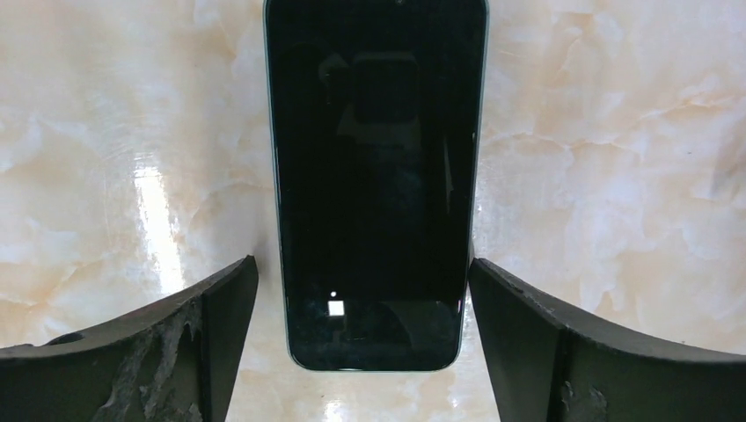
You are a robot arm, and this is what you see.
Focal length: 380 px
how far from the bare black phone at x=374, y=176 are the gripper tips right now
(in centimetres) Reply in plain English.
The bare black phone at x=374, y=176 sits 3.6 cm from the gripper's fingertips.
